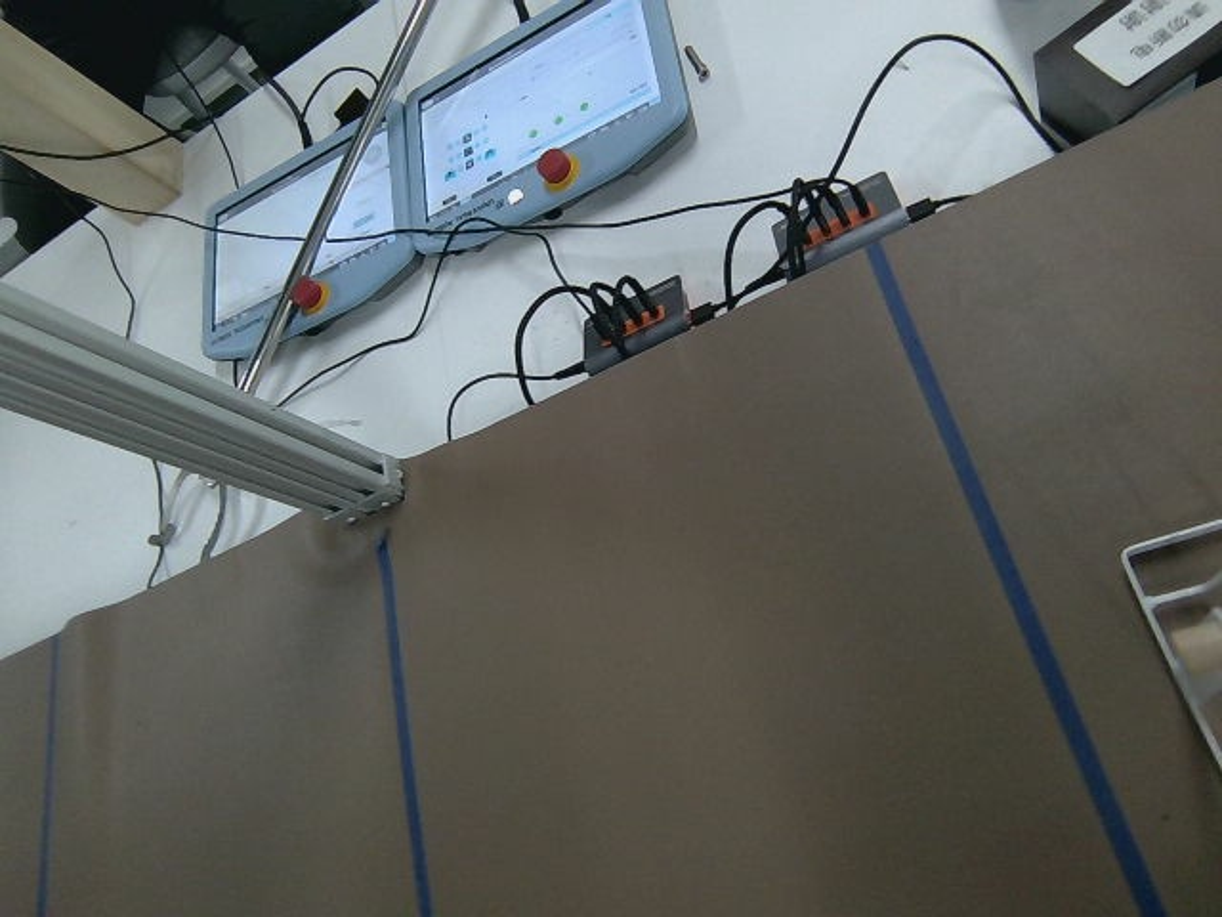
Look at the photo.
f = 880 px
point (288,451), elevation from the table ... 11.8 centimetres.
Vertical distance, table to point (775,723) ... 0.0 centimetres.
